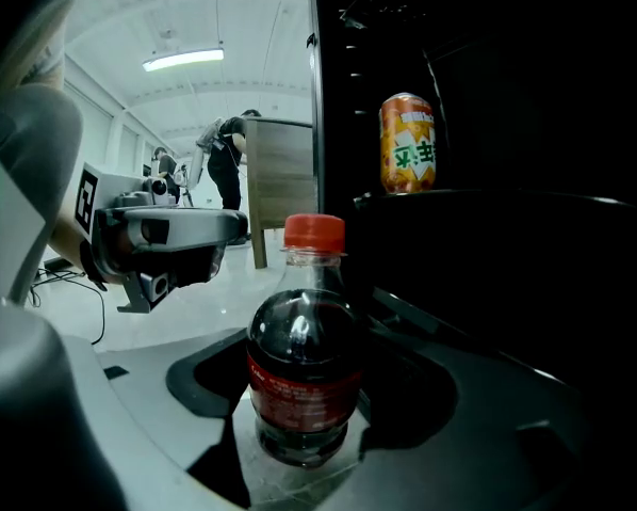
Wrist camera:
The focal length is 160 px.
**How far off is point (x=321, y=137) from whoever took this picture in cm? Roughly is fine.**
16 cm

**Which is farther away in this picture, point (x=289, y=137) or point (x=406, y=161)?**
point (x=289, y=137)

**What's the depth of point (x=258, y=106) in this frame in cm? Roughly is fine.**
288 cm

